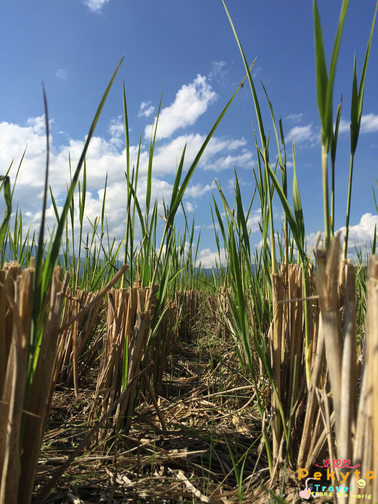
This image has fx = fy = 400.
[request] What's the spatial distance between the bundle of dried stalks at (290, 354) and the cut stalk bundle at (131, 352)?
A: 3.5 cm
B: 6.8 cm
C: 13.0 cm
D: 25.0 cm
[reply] D
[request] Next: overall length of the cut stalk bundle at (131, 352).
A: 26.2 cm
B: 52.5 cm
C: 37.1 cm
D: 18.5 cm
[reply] A
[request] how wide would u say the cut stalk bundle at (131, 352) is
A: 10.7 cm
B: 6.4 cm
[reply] A
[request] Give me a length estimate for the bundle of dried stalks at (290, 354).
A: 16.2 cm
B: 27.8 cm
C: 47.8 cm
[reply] B
